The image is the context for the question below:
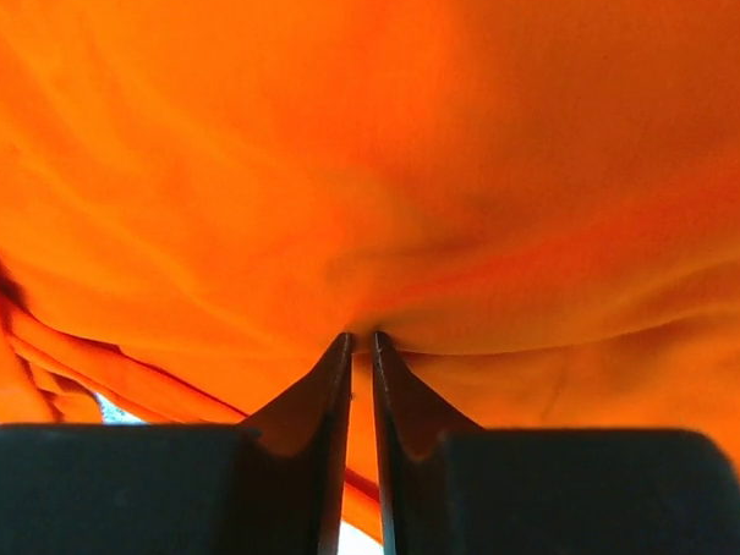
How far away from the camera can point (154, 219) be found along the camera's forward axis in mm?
154

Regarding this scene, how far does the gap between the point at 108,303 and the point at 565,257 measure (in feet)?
0.562

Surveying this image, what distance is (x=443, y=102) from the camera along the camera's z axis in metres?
0.103

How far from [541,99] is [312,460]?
81mm

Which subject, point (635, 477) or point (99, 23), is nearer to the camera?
point (635, 477)

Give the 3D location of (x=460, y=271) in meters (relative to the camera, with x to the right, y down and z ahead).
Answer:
(0.023, -0.001, 0.125)

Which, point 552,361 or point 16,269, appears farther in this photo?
point 16,269

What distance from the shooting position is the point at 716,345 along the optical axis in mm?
111

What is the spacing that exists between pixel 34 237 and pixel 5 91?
0.191ft

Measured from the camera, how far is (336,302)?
146 mm

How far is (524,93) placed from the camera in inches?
3.84

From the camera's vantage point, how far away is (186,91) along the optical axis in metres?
0.123

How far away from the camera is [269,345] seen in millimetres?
165

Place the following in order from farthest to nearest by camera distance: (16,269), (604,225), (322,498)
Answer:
(16,269) > (604,225) > (322,498)

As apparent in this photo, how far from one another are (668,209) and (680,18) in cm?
3.5

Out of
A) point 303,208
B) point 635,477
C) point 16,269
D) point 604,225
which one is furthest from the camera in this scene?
point 16,269

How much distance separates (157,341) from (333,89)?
0.132 meters

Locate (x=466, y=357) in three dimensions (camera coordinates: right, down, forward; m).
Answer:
(0.028, 0.024, 0.141)

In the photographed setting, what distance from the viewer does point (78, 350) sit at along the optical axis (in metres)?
0.218

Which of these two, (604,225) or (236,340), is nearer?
(604,225)

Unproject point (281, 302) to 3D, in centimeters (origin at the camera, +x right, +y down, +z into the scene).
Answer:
(-2.8, 0.8, 15.3)

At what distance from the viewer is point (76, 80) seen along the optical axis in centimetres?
13.9

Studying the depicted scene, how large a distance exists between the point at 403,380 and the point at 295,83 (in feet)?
0.237
